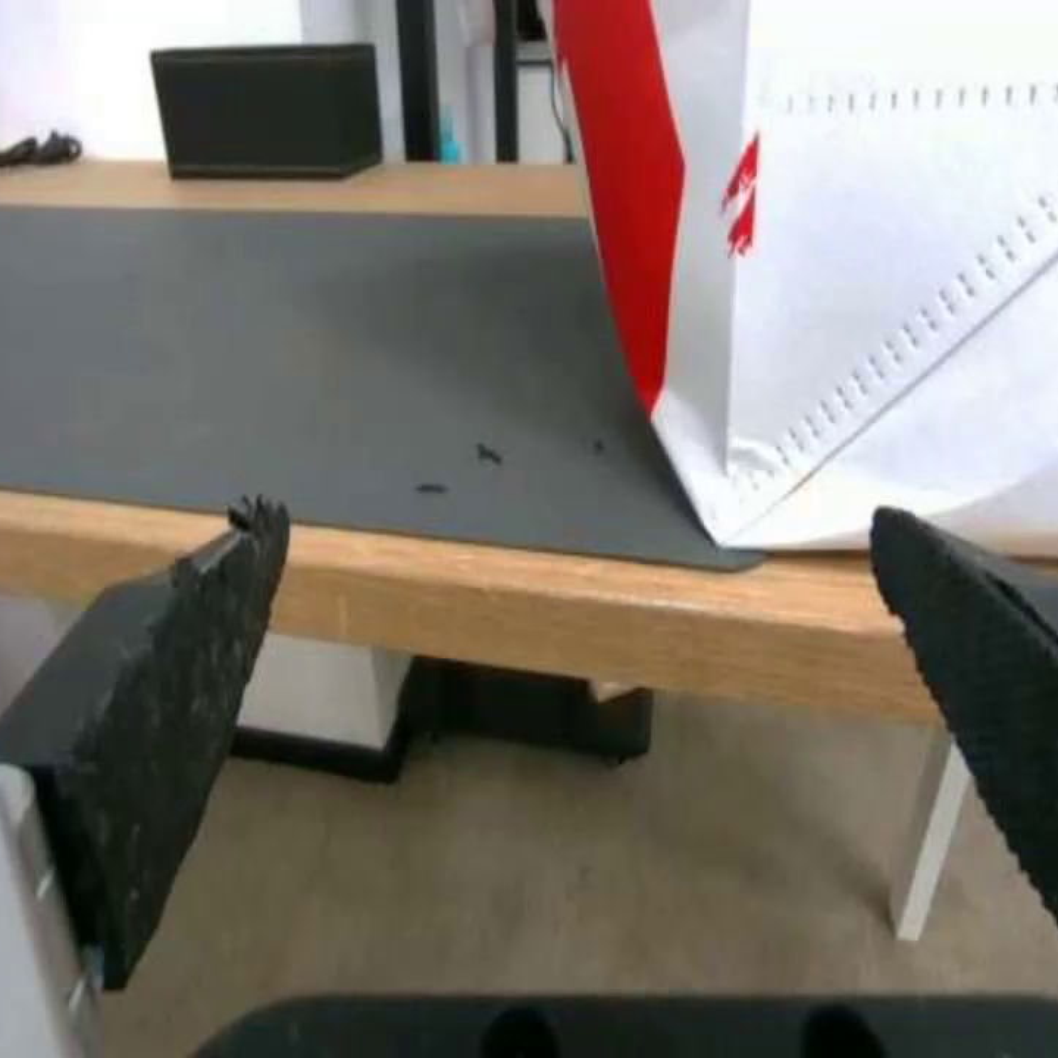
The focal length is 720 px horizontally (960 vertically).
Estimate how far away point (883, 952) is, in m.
0.958
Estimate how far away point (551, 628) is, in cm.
21.2
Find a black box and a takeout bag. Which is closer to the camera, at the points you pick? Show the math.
Black box: pixel (246, 112), depth ≈ 73.1 cm
Takeout bag: pixel (917, 237), depth ≈ 18.5 cm
Depths: 18.5 < 73.1
Closer: takeout bag
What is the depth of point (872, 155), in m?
0.183
